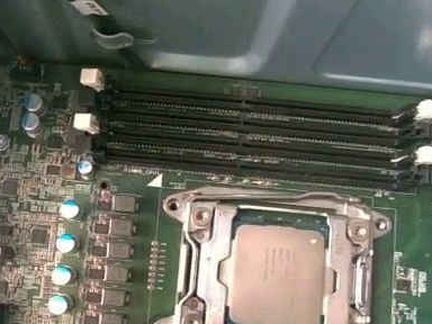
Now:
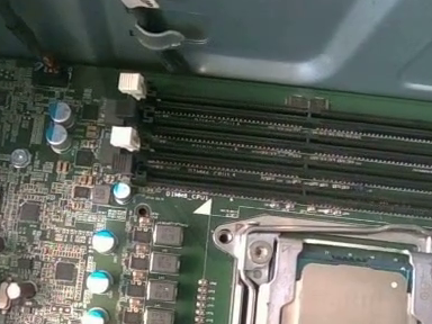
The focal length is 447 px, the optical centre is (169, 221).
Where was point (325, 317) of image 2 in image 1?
[256, 269]
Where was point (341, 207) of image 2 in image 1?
[272, 179]
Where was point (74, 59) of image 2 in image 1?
[45, 58]
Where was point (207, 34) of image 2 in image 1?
[154, 35]
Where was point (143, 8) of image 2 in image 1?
[96, 15]
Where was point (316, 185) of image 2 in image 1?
[251, 160]
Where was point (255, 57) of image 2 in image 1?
[197, 54]
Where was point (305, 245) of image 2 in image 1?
[239, 210]
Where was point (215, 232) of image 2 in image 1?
[165, 201]
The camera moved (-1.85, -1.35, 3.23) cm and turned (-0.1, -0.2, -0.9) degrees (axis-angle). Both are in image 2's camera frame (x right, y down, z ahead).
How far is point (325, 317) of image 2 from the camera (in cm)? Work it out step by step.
In image 1: (256, 269)
Lens distortion: small
With the camera's turn undone = (256, 269) rotated by (0.1, 0.2, 0.9) degrees = (257, 270)
Parallax in x = 257 − 325 = -68 px
Pixels from centre = 257 − 169 = 88 px
Depth = (focal length × move right − pixels from centre × move ahead) / parallax = (447 × (-1.85) − 88 × 3.23) / (-68) = (-826.95 − 284.24) / (-68) = -1111.19 / (-68) = 16.3 cm
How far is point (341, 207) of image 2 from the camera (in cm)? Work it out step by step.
In image 1: (272, 179)
Lens distortion: small
With the camera's turn undone = (272, 179) rotated by (0.1, 0.2, 0.9) degrees = (274, 180)
Parallax in x = 274 − 341 = -67 px
Pixels from centre = 274 − 169 = 105 px
Depth = (focal length × move right − pixels from centre × move ahead) / parallax = (447 × (-1.85) − 105 × 3.23) / (-67) = (-826.95 − 339.15) / (-67) = -1166.1 / (-67) = 17.4 cm
